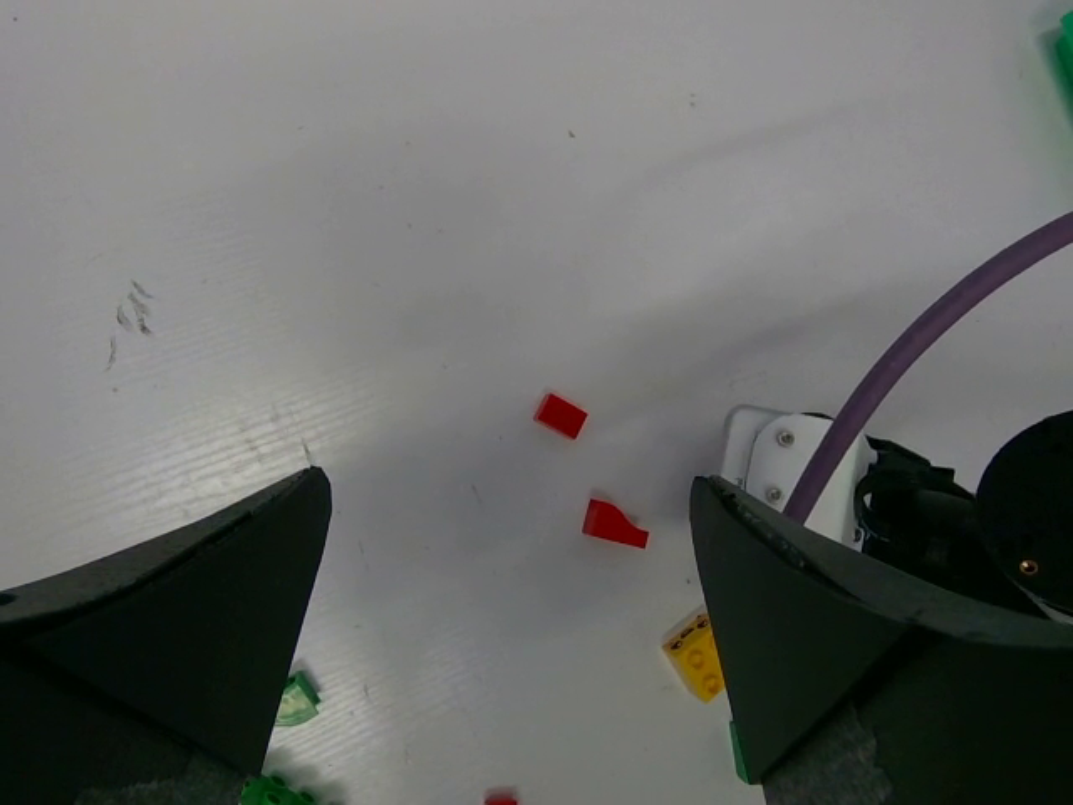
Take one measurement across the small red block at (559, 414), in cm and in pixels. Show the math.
Real size ≈ 2.4 cm
Edges: (539, 405), (580, 425)
Apparent size = √((580 - 539)² + (425 - 405)²) = 46 px
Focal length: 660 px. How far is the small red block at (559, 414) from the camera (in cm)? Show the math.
Distance from the camera = focal length × real size / apparent size = 660 × 2.4 / 46 = 34.4 cm
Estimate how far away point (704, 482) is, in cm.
14.6
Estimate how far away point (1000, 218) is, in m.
0.45
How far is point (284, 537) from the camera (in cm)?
12.4
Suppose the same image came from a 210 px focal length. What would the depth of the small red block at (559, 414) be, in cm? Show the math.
Distance from the camera = focal length × real size / apparent size = 210 × 2.4 / 46 = 11.0 cm
